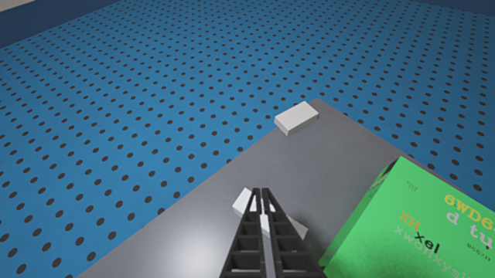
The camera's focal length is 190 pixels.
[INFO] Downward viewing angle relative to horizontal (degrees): 56
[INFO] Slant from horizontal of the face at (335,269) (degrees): 0
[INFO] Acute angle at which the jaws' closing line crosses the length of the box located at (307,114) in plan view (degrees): 33
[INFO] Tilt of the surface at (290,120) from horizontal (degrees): 0
